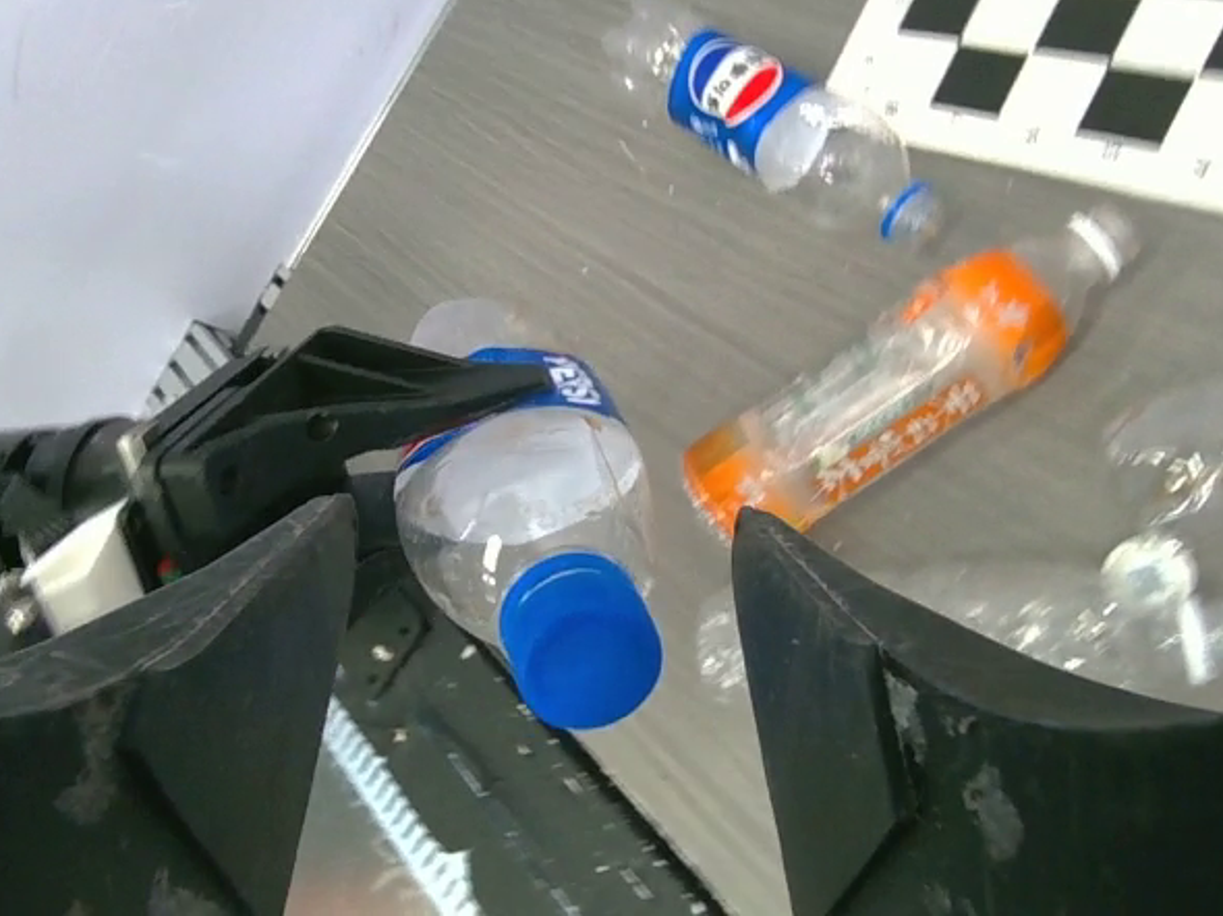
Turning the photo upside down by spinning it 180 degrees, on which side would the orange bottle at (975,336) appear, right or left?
left

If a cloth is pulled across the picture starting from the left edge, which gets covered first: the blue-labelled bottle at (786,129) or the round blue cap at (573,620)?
the round blue cap

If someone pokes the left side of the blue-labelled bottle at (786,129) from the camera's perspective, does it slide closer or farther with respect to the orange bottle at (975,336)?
closer

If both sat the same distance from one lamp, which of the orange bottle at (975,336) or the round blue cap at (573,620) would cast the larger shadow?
the orange bottle

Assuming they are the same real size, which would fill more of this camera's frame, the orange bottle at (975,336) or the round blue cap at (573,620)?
the round blue cap

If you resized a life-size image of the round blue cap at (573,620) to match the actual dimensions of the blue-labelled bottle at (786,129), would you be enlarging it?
yes

